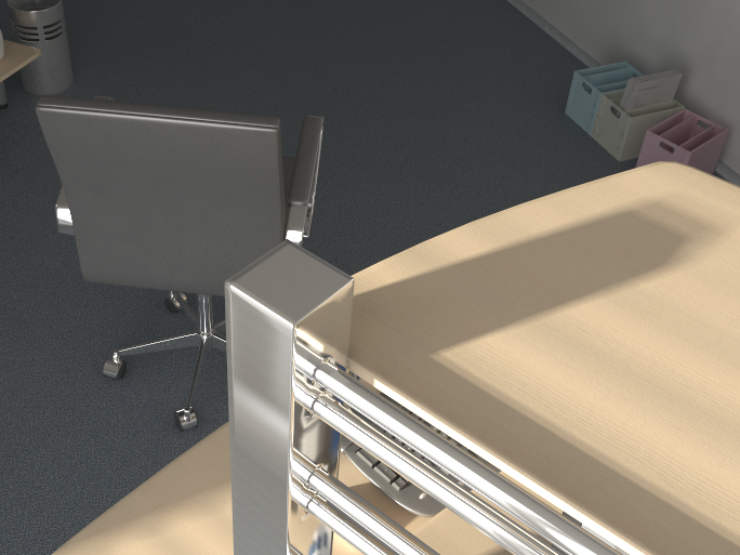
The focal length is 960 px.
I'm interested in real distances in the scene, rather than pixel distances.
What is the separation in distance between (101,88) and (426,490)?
3.45 m

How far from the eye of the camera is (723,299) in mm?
900

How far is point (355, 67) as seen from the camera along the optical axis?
13.5 feet

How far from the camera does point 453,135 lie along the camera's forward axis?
148 inches

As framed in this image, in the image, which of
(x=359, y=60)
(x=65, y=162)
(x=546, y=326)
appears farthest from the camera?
(x=359, y=60)

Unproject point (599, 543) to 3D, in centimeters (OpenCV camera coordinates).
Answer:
(16, 18, 67)

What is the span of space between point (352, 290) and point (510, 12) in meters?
4.12

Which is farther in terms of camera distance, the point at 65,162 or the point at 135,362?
the point at 135,362

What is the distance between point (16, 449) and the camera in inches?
98.3

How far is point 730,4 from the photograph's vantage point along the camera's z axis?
347 cm

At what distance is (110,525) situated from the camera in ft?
4.98

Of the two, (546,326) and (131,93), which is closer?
(546,326)

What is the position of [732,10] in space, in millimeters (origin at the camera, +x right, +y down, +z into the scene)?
(1289, -953, 3472)

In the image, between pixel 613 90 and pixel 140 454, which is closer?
pixel 140 454

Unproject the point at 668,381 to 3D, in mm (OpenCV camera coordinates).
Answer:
(246, 86, 816)

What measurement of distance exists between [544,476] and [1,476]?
204cm

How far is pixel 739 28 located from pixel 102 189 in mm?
2462

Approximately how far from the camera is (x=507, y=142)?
12.3ft

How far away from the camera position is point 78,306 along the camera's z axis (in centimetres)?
291

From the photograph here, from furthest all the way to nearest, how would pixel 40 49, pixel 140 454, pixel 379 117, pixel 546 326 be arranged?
pixel 379 117 → pixel 40 49 → pixel 140 454 → pixel 546 326

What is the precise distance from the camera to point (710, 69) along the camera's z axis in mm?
3644

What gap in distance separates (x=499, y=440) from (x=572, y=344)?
13cm

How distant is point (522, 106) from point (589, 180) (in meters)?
0.53
